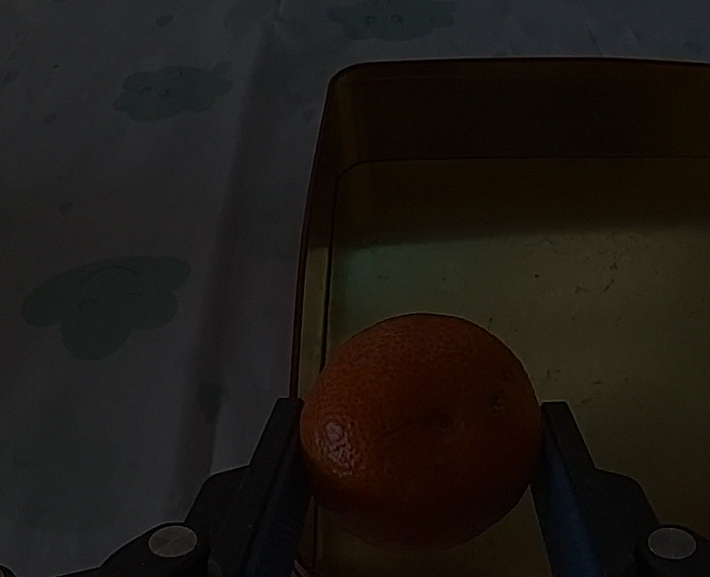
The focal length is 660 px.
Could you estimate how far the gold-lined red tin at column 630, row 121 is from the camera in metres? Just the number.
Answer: 0.237
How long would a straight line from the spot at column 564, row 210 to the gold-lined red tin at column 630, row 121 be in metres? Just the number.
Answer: 0.047
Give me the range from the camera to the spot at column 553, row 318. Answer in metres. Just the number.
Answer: 0.212
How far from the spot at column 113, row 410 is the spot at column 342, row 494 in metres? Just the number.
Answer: 0.131
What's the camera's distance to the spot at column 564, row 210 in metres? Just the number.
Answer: 0.239
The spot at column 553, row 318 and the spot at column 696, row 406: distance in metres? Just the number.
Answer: 0.057
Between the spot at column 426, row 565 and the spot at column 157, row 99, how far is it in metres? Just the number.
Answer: 0.245
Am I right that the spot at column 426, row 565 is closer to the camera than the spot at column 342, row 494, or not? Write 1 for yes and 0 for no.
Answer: 0
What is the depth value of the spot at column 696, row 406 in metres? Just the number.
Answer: 0.186
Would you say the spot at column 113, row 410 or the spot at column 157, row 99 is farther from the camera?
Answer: spot at column 157, row 99
